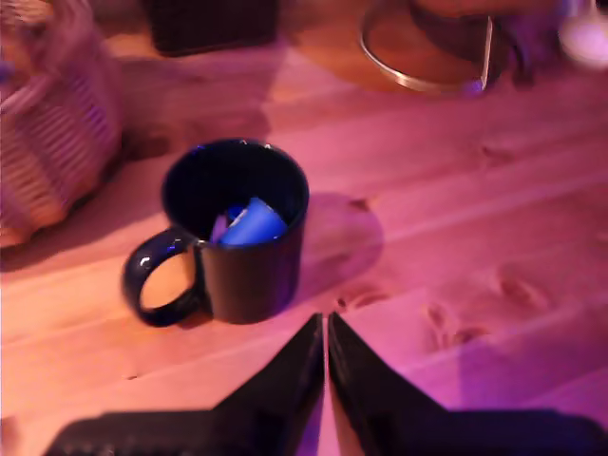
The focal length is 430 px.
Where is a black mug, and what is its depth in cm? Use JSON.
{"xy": [243, 282], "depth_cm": 24.5}
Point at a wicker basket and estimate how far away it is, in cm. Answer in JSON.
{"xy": [60, 138], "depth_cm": 27.5}
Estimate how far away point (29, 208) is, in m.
0.279
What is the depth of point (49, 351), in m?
0.275
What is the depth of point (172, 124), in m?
0.404
